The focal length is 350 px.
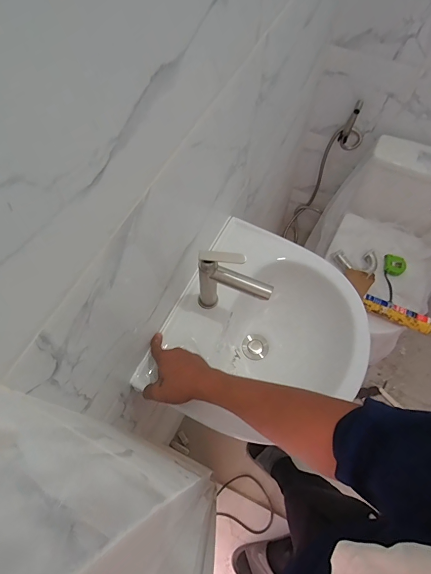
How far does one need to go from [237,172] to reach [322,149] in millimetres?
740

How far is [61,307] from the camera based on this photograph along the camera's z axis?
13.29 inches

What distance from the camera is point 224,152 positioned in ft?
1.92

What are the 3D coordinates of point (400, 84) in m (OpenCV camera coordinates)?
(0.540, -0.594, 1.009)

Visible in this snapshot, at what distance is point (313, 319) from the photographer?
2.223 ft

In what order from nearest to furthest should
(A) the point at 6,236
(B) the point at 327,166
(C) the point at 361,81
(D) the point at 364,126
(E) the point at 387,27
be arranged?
(A) the point at 6,236
(E) the point at 387,27
(C) the point at 361,81
(D) the point at 364,126
(B) the point at 327,166

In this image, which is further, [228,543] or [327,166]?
[327,166]

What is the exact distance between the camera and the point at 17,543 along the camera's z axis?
0.07 meters

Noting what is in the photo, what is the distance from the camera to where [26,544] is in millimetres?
73

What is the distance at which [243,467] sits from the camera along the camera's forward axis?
122.9 centimetres

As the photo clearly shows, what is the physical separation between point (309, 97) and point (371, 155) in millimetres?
273

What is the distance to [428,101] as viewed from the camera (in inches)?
40.23

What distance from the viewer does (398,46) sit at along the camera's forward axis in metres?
0.93

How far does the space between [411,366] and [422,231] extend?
0.57m

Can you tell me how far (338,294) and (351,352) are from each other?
0.375 feet

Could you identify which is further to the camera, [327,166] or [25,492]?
[327,166]

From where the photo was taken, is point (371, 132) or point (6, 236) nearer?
point (6, 236)

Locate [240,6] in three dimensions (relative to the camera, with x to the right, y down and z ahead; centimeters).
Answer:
(2.9, -33.5, 41.2)

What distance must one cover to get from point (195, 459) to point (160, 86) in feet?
4.08

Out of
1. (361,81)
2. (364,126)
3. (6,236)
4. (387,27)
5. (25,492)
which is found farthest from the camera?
(364,126)

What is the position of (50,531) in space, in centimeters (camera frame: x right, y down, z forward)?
(-4.1, 6.1, 8.5)

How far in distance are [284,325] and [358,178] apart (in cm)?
71.9

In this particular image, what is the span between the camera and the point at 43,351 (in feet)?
1.08
